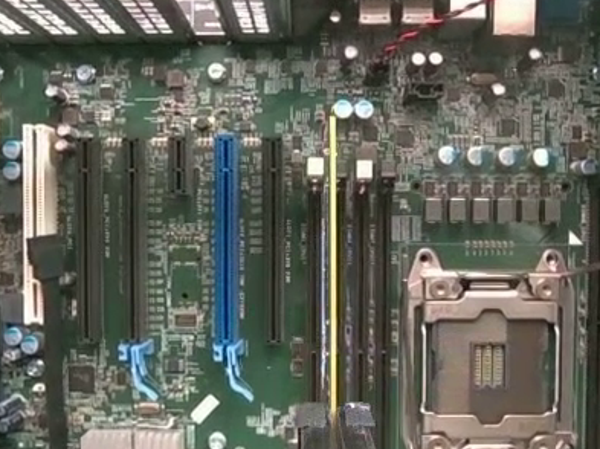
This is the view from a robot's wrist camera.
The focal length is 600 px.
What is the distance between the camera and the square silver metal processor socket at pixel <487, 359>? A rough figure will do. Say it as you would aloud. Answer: Twenty-six centimetres.
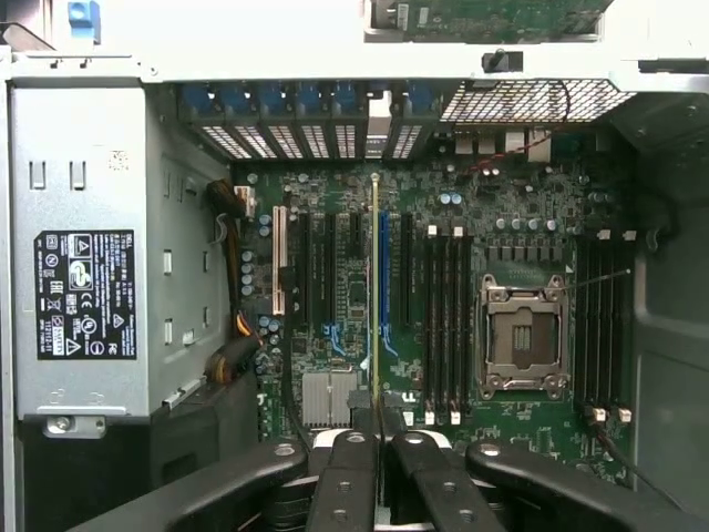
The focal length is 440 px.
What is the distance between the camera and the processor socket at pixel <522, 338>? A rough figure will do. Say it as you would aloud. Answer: Thirty-six centimetres.
